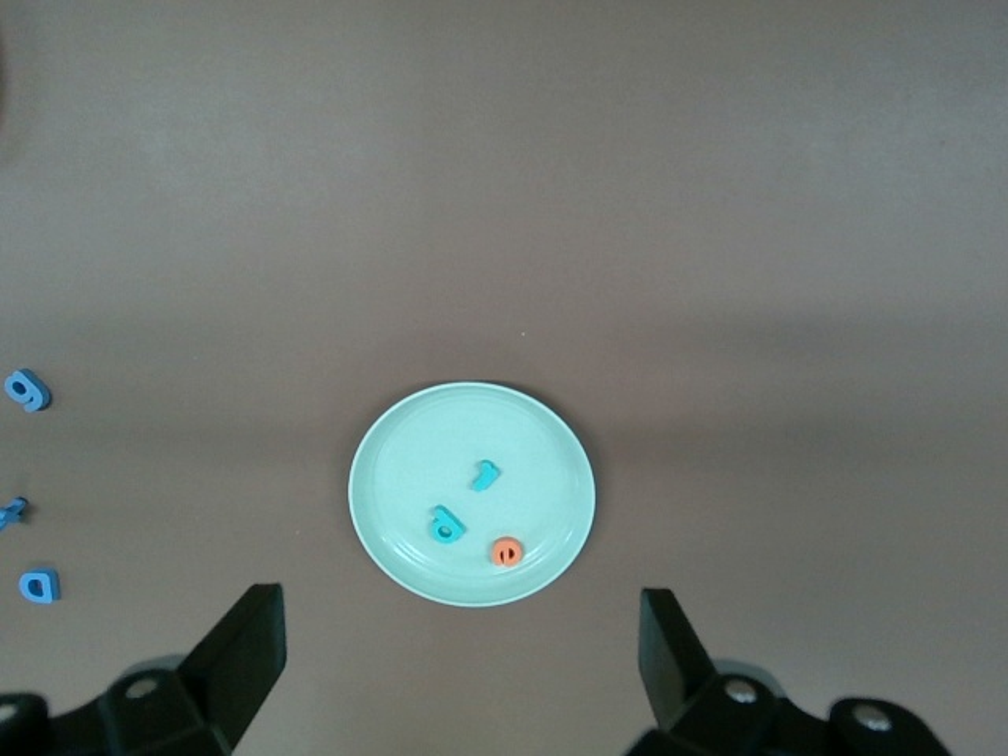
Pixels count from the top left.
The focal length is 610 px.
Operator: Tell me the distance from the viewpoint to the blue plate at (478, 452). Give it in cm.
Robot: approximately 50.1 cm
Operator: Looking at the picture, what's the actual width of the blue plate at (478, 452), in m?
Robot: approximately 0.198 m
